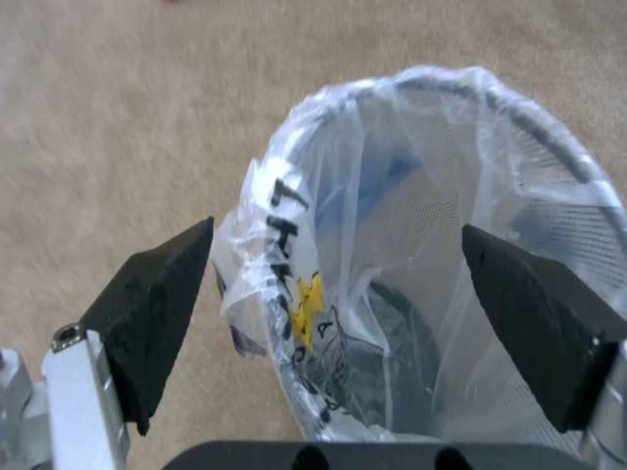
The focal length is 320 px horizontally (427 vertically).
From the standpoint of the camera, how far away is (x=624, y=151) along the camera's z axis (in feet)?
1.85

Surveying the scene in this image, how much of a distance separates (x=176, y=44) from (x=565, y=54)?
2.569 ft

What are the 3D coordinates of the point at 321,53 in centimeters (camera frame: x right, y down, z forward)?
(1.6, -26.4, 60.7)

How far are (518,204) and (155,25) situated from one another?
661 millimetres

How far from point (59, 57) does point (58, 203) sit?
0.24 meters

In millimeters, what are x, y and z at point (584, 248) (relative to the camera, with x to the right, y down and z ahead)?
(174, 5, 201)

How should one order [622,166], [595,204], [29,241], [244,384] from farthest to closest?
[622,166]
[29,241]
[244,384]
[595,204]

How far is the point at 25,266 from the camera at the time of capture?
43.1 centimetres

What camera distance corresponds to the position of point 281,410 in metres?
0.39

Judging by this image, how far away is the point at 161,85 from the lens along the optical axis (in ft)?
1.83

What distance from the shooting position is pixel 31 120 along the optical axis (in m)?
0.52

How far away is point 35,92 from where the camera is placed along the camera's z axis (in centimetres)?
53.7

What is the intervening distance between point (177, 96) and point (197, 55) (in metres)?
0.08

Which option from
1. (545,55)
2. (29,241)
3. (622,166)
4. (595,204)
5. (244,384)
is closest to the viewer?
(595,204)

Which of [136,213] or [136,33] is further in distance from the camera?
[136,33]

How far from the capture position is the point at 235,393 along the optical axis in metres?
0.39

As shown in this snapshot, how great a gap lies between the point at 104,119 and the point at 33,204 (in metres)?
0.14

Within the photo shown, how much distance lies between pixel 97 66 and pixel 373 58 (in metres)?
0.51

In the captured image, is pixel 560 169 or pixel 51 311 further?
pixel 51 311

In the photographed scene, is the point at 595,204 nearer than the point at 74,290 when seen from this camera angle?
Yes

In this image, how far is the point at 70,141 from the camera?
50.6 cm

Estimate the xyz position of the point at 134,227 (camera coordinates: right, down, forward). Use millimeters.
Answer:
(-259, -11, 461)

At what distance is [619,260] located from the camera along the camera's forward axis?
0.19 meters
